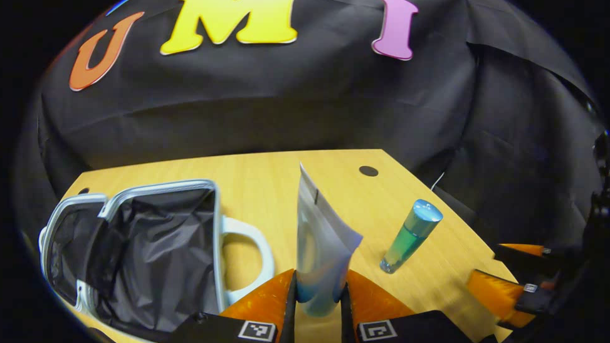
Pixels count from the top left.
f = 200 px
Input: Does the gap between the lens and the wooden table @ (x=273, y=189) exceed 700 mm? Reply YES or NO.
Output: NO.
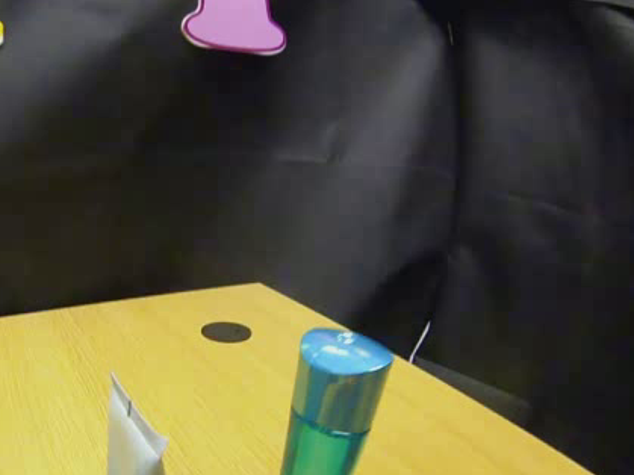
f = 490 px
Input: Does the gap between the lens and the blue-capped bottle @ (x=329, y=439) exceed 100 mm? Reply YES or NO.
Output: YES.
